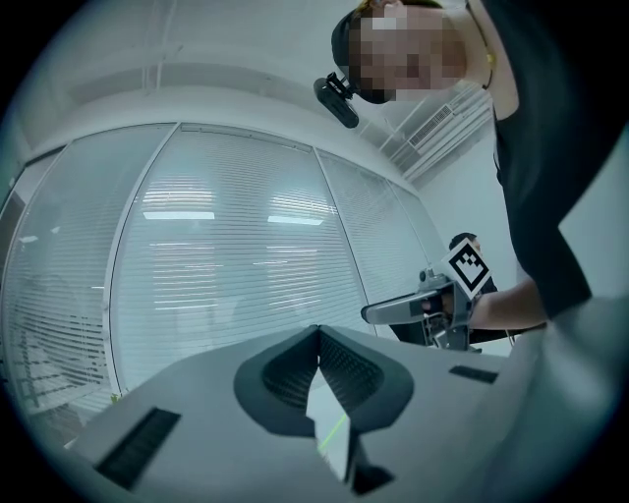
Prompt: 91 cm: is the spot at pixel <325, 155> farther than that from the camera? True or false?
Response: True.

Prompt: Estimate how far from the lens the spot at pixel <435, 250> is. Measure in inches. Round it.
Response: 67 in.

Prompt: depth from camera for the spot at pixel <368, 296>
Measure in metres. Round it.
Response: 0.78 m.

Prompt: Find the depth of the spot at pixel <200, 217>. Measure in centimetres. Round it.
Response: 55 cm.

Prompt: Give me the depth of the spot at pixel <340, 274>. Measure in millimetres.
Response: 770 mm.

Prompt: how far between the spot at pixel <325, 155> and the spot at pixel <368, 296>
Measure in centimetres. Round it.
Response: 125 cm.

